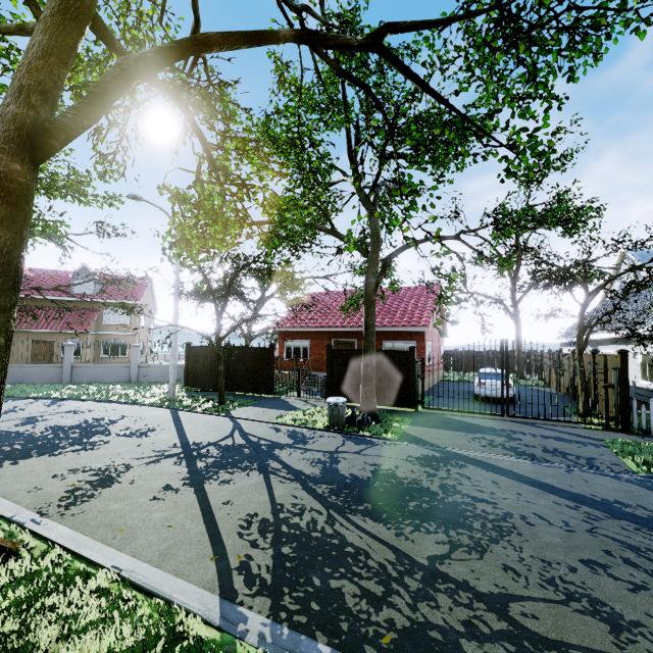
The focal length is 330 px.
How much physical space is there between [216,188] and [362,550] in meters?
6.76

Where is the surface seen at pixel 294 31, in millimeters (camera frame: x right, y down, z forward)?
(-456, -4191, 4633)

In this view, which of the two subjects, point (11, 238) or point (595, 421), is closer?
point (11, 238)

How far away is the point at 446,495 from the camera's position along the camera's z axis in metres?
5.98

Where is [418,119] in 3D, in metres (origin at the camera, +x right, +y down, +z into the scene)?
(3.04, -6.80, 10.75)

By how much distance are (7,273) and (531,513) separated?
8040 millimetres

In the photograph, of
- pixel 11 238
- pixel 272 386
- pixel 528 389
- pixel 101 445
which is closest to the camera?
pixel 11 238

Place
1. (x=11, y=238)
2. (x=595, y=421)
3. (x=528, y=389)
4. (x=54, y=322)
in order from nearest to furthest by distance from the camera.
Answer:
(x=11, y=238) < (x=595, y=421) < (x=528, y=389) < (x=54, y=322)

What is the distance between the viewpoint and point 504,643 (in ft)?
9.82

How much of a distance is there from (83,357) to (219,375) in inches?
821

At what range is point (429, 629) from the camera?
3135mm

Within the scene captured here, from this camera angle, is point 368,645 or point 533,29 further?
point 533,29

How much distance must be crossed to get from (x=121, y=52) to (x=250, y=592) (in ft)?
24.4

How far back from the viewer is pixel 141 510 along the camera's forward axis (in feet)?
17.2

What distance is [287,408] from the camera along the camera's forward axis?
44.3 ft

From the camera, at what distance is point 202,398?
15.7 meters

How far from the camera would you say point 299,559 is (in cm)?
411

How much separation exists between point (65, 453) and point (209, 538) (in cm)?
570

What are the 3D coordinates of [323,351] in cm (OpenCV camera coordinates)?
(-17, 164, 2147)

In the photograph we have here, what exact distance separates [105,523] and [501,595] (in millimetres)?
5353

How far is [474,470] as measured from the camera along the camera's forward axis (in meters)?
7.25

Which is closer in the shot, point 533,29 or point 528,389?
point 533,29

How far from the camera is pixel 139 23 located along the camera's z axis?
24.8 ft
